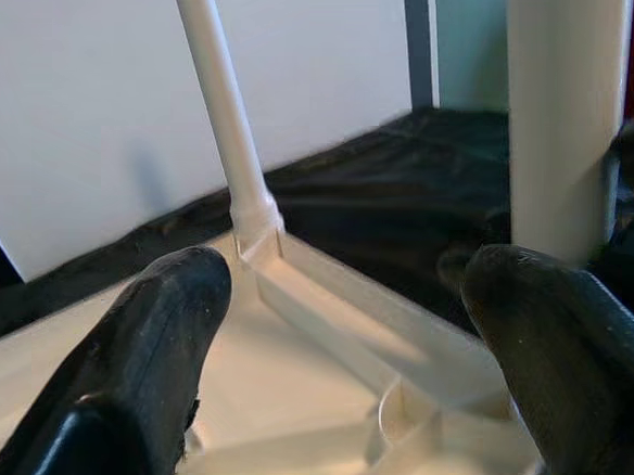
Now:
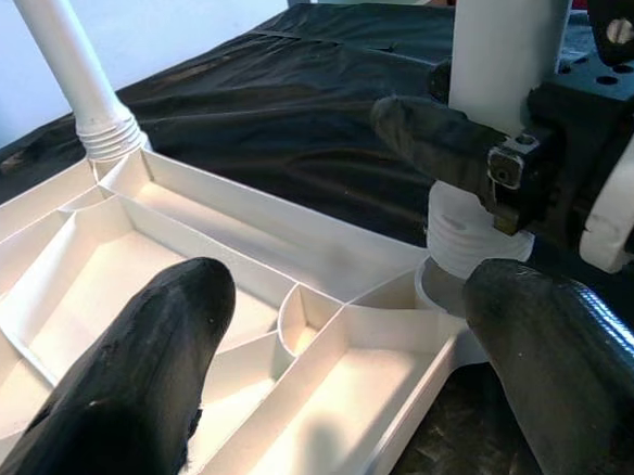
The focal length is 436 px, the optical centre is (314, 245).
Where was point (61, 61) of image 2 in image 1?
[229, 160]
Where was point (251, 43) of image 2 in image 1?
[376, 141]
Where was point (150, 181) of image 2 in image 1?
[280, 260]
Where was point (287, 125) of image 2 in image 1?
[403, 222]
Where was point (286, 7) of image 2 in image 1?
[409, 109]
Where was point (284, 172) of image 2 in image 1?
[396, 267]
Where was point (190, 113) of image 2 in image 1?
[317, 200]
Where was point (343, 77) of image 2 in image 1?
[460, 181]
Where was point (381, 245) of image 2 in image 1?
[482, 355]
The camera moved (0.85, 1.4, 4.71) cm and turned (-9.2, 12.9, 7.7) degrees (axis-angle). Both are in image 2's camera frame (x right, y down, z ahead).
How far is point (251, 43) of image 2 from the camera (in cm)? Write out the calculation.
In image 1: (376, 141)
Lens distortion: small
With the camera's turn undone = (376, 141) rotated by (9.2, -12.9, -7.7) degrees = (258, 63)
Shift in y = 63 − 43 = 20 px
Pixels from centre = 63 − 245 = -182 px
Depth = (focal length × move down − pixels from centre × move ahead) / shift = (436 × 1.4 − (-182) × 4.71) / 20 = (610.4 − (-857.22)) / 20 = 1467.62 / 20 = 73.4 cm
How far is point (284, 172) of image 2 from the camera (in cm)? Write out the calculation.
In image 1: (396, 267)
Lens distortion: small
With the camera's turn undone = (396, 267) rotated by (9.2, -12.9, -7.7) degrees = (295, 192)
Shift in y = 192 − 172 = 20 px
Pixels from centre = 192 − 245 = -53 px
Depth = (focal length × move down − pixels from centre × move ahead) / shift = (436 × 1.4 − (-53) × 4.71) / 20 = (610.4 − (-249.63)) / 20 = 860.03 / 20 = 43.0 cm
